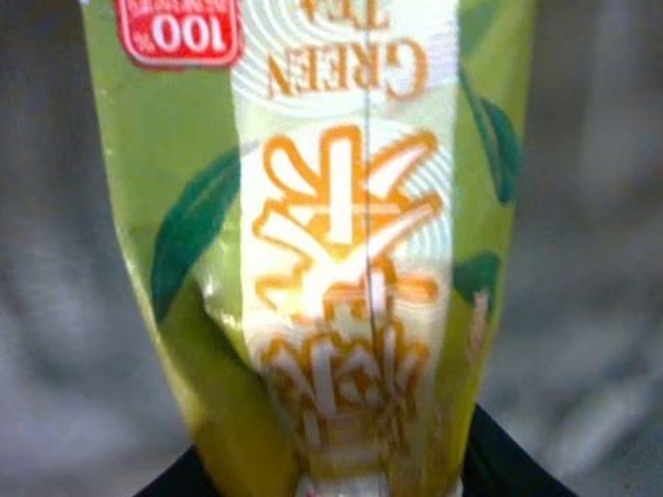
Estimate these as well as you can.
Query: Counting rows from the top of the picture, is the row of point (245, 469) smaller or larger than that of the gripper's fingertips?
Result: Larger.
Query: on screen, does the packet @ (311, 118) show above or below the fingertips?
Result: Above.
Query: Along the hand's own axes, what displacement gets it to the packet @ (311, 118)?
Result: Left 0.5 centimeters / up 6.2 centimeters / back 1.1 centimeters.
